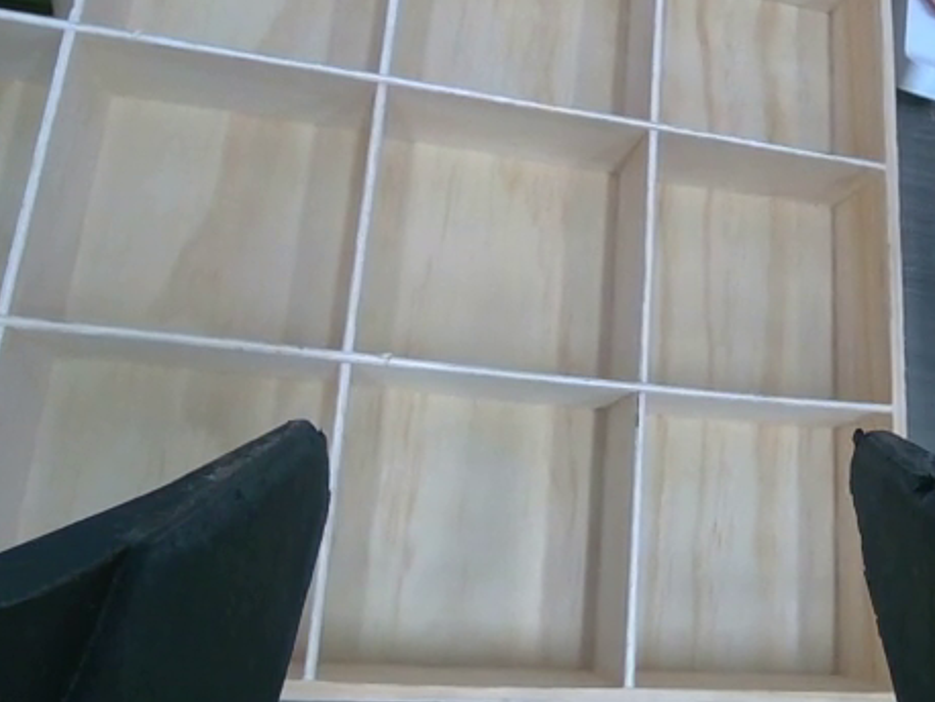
The axial distance from the jaws to the wooden tray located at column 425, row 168 is 21.2 centimeters.
The left-right offset of the wooden tray with respect to the end effector is 7.2 centimeters left.
